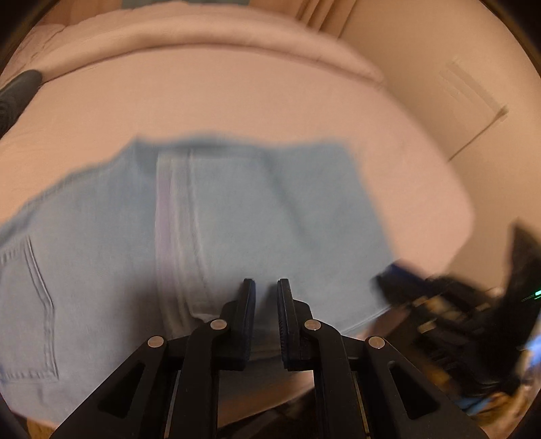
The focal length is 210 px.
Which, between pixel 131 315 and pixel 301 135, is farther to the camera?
pixel 301 135

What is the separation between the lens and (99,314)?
0.09 meters

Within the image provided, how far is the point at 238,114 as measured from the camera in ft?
0.75

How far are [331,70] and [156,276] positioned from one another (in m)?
0.74

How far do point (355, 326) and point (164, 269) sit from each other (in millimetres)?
144

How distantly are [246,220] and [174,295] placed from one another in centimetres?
7.1

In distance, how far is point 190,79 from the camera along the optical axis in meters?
0.25

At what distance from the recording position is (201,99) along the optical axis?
22.6cm

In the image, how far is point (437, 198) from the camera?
0.32 metres

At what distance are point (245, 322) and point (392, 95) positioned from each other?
113.2 cm

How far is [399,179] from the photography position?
0.903 feet

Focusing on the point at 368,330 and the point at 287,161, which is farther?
the point at 287,161

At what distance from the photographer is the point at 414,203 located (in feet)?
0.86

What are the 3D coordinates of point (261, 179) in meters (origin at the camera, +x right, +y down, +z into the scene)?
(-0.006, -0.043, 0.169)

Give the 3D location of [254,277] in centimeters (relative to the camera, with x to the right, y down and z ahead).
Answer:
(-1.0, 3.0, 13.2)

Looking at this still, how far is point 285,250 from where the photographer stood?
14.7cm

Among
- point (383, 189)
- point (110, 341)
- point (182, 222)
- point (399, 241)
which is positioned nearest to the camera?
point (110, 341)

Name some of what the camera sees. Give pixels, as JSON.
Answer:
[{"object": "back pocket", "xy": [30, 304]}]
